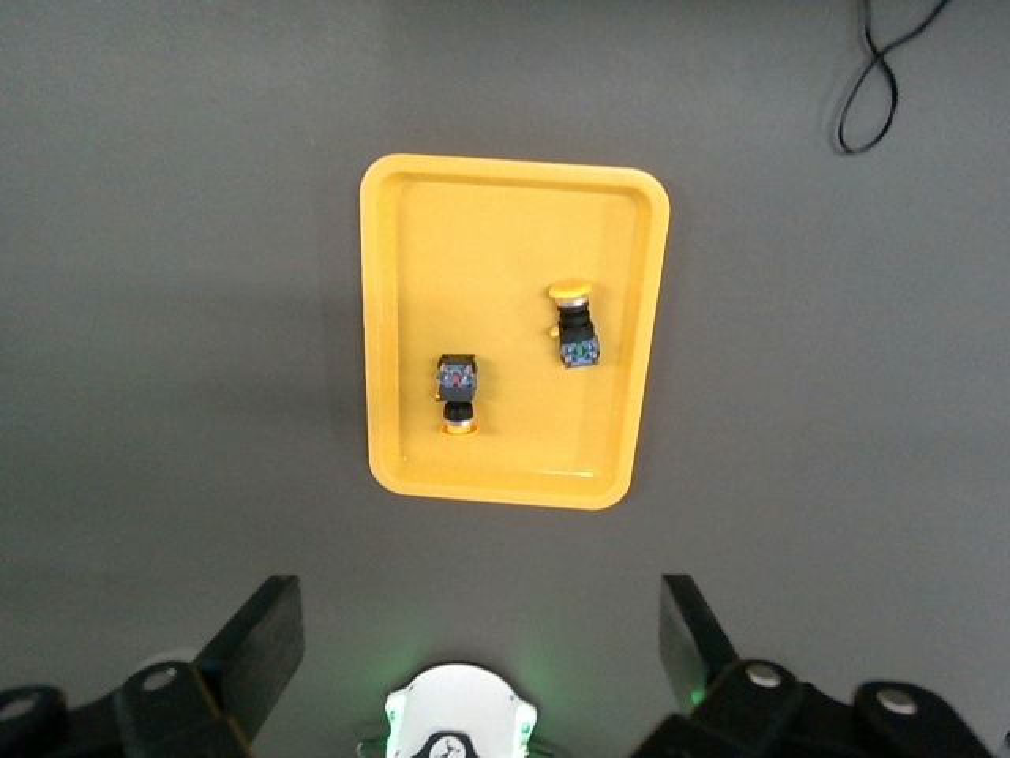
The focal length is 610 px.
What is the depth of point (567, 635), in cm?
72.7
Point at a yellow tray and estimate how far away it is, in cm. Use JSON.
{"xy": [505, 220], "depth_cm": 55.1}
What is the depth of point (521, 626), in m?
0.726
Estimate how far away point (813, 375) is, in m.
0.589
